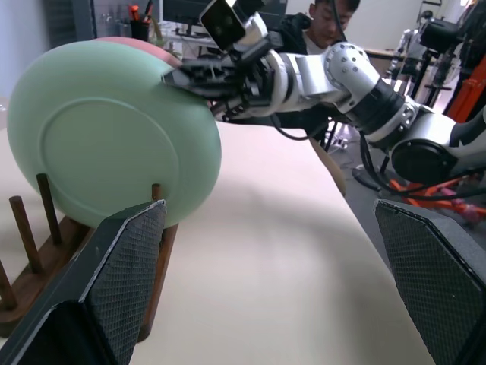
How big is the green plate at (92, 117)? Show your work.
Real size ≈ 17.7 cm
Opposite edges: (36, 61), (188, 213)
Apparent size = √((188 − 36)² + (213 − 61)²) = 215 px
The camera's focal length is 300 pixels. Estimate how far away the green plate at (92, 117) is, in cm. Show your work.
Distance from the camera = focal length × real size / apparent size = 300 × 17.7 / 215 = 24.7 cm
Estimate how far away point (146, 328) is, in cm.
23.7
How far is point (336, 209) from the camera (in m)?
0.450
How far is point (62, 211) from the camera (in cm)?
28.5
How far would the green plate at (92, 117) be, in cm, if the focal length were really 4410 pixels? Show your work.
Distance from the camera = focal length × real size / apparent size = 4410 × 17.7 / 215 = 363.1 cm
